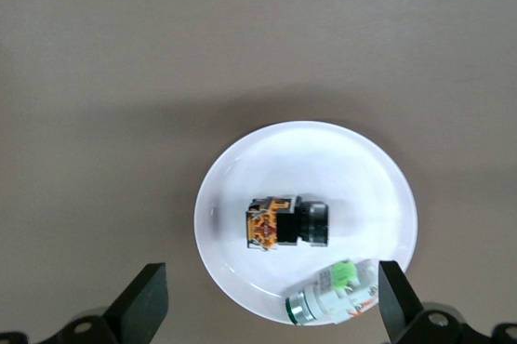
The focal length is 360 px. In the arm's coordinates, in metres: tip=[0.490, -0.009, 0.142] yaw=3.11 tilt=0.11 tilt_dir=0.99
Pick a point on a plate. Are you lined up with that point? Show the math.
Plate: pixel (319, 161)
Spot straight below the gripper: (291, 172)
Gap right in the image ≈ 0.024 m
Gap up in the image ≈ 0.010 m
Image right, in the arm's axes = (cos(yaw), sin(yaw)) = (cos(3.11), sin(3.11)) = (-1.000, 0.032)
Image up, in the arm's axes = (-sin(yaw), cos(yaw)) = (-0.032, -1.000)
Move = gap right × image right + gap up × image up = 0.024 × (-1.000, 0.032) + 0.010 × (-0.032, -1.000) = (-0.024, -0.009) m
Goal = tip + move = (0.490, -0.009) + (-0.024, -0.009) = (0.466, -0.018) m
Length of the move = √((-0.024)² + (-0.009)²) = 0.026 m
Lined up (within 0.02 m)? 0.026 ≥ 0.02, so no
